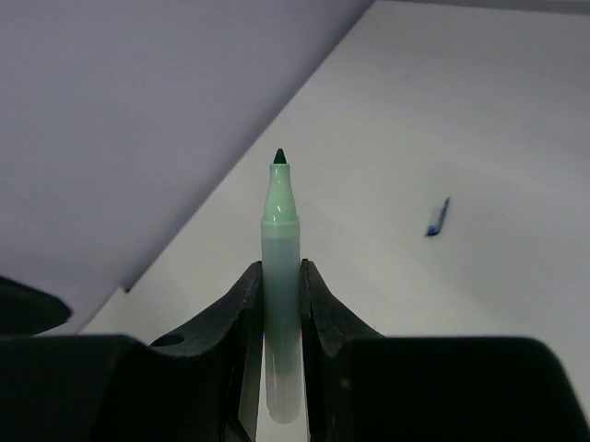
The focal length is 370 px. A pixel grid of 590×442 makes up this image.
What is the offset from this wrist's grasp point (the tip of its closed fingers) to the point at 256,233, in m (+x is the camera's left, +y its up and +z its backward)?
(0.053, 0.005, -0.383)

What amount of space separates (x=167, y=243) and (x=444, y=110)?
50.8cm

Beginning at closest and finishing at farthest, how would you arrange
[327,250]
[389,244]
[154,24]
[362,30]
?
[389,244] → [327,250] → [154,24] → [362,30]

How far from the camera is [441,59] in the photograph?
500 millimetres

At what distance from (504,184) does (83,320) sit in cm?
69.0

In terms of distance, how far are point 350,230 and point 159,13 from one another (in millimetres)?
393

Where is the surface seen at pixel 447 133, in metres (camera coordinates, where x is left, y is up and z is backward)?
(-0.183, 0.110, -0.440)

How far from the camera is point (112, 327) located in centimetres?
61.3

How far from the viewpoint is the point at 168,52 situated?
1.713 ft

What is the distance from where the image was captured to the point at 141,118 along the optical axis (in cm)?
54.4

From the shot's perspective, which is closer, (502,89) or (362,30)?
(502,89)

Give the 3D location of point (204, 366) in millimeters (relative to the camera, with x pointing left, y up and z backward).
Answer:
(12, -19, -48)

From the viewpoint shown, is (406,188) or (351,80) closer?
(406,188)

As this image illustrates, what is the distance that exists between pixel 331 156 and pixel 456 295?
26.3 cm

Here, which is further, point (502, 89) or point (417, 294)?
point (502, 89)

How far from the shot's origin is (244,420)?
0.264 feet

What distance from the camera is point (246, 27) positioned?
56.5 centimetres

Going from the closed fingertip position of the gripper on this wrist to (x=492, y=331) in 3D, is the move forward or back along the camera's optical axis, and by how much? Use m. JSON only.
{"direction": "forward", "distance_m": 0.171}

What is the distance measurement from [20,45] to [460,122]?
536 millimetres

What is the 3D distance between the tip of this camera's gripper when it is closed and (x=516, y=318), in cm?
26.6

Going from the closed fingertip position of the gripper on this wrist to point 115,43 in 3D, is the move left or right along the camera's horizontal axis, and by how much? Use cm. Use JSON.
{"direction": "left", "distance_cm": 23.7}

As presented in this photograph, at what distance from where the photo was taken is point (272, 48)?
1.982 ft

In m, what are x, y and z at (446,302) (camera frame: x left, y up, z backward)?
(-0.146, -0.077, -0.353)

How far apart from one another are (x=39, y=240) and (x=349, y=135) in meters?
0.491

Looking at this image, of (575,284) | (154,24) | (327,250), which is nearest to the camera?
(575,284)

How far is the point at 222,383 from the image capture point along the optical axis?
59 millimetres

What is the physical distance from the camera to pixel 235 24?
21.84 inches
